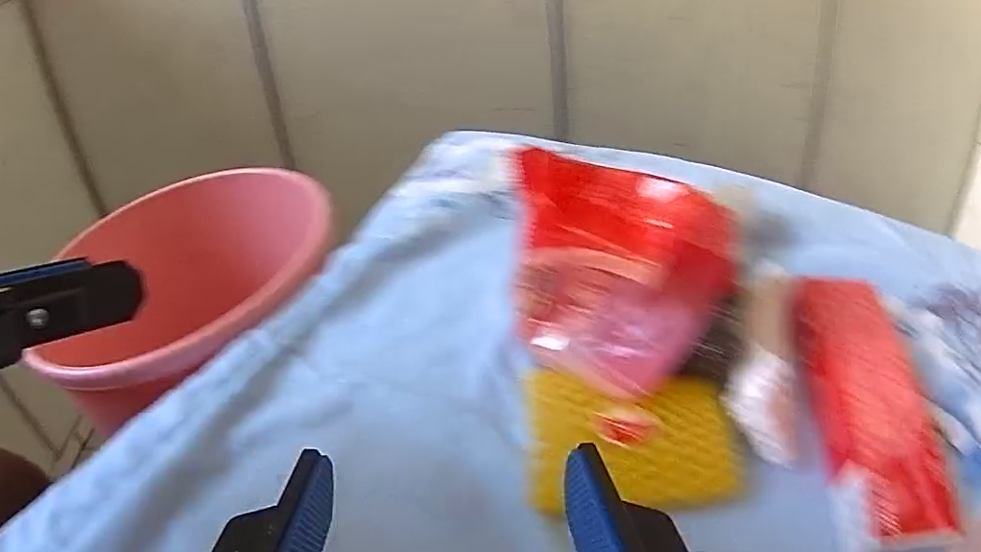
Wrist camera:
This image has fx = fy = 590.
(1) Where is the bucket at (218, 250) relative to the plastic bag at (624, 276) in the image, left or right?
Solution: left
(2) Robot gripper fingers open to 100 mm: is the plastic bag at (624, 276) too wide to fit between them? Yes or no?
Solution: no
(3) If the robot picked up the bucket at (218, 250) and set it down at the plastic bag at (624, 276), would the object move farther from the camera or closer to the camera?
Solution: closer
